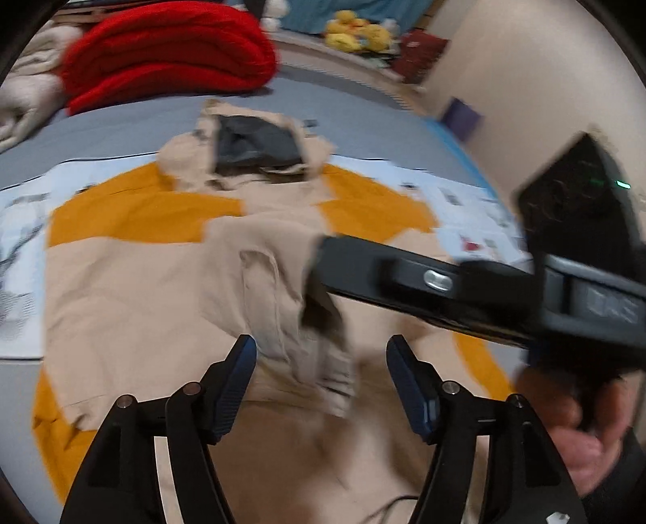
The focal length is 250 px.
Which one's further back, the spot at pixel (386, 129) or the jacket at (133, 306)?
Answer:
spot at pixel (386, 129)
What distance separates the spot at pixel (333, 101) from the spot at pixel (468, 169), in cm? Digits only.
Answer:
58.6
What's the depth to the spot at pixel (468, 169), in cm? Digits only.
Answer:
83.5
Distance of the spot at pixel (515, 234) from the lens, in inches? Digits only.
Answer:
27.4
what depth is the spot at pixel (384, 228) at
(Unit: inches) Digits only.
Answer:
13.5
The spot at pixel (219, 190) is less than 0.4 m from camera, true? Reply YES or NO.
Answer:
YES
